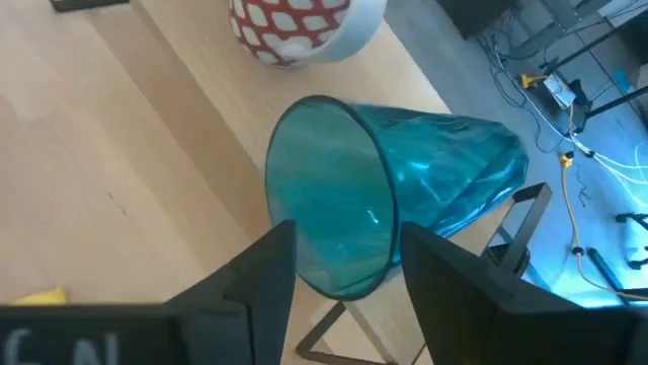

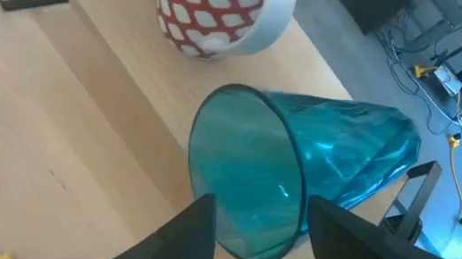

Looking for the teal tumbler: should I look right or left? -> right
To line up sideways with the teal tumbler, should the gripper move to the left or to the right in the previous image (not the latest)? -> right
